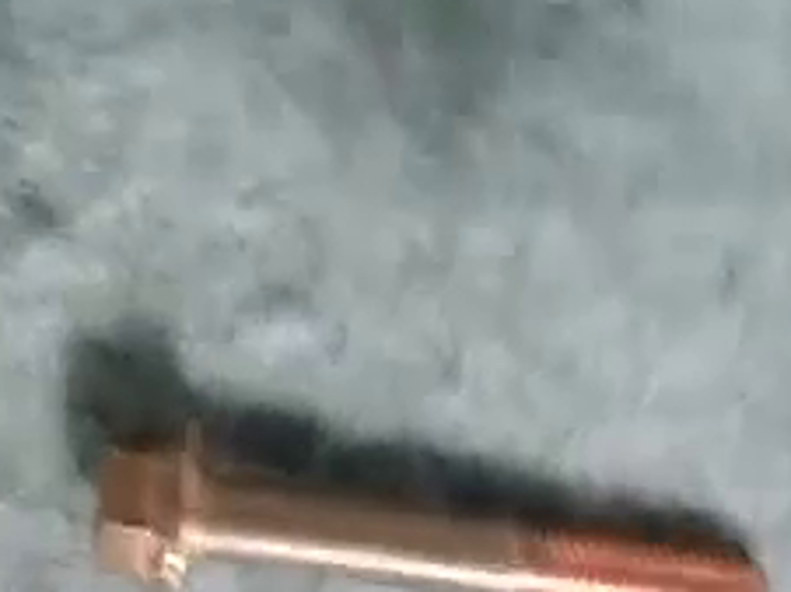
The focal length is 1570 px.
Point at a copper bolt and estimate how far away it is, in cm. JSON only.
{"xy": [425, 548], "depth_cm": 16.9}
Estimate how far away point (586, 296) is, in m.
0.159
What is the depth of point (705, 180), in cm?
15.4
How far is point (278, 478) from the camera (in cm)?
16.9
